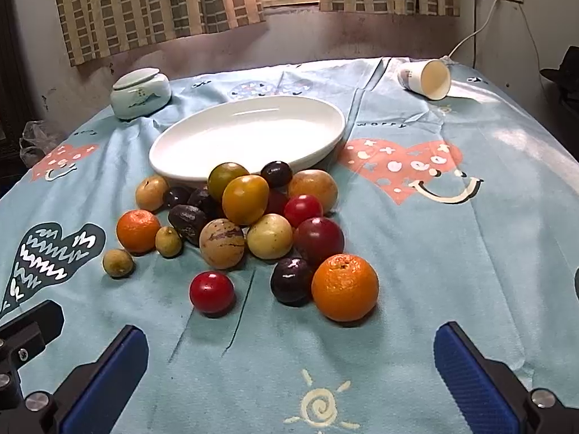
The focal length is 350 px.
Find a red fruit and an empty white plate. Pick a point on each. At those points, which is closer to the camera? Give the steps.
Red fruit: pixel (211, 292), depth ≈ 23.9 cm
Empty white plate: pixel (249, 137), depth ≈ 46.8 cm
Compare the depths: 23.9 < 46.8
Closer: red fruit
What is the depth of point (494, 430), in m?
0.06
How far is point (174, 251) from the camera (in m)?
0.30
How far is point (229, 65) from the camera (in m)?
1.21
